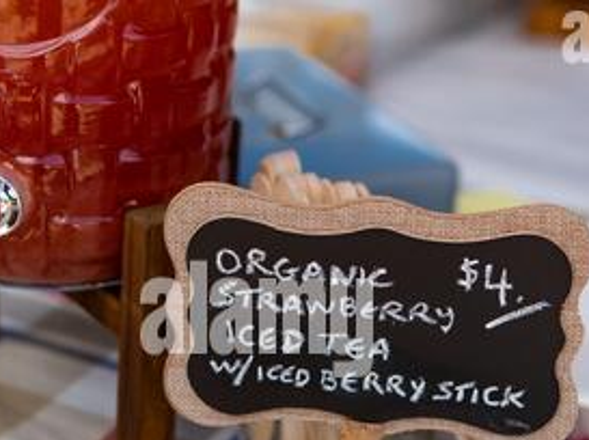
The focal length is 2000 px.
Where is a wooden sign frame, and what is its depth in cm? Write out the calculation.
Pixel: (400, 223)
Edges: (175, 266), (577, 305)
Apparent span = √((577 − 175)² + (305 − 266)²) = 404 px
Real span ≈ 20.2 cm
Depth = focal length × real span ÷ apparent span = 2000 × 20.2 ÷ 404 = 100.0 cm
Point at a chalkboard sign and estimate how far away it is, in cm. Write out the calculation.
Pixel: (378, 313)
Edges: (184, 300), (581, 331)
Apparent span = √((581 − 184)² + (331 − 300)²) = 398 px
Real span ≈ 20.2 cm
Depth = focal length × real span ÷ apparent span = 2000 × 20.2 ÷ 398 = 101.5 cm
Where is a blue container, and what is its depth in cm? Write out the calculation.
Pixel: (333, 130)
Edges: (236, 80), (454, 193)
Apparent span = √((454 − 236)² + (193 − 80)²) = 246 px
Real span ≈ 16.9 cm
Depth = focal length × real span ÷ apparent span = 2000 × 16.9 ÷ 246 = 137.4 cm
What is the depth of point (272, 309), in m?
1.022
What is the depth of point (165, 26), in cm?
104.4
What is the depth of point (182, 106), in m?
1.080
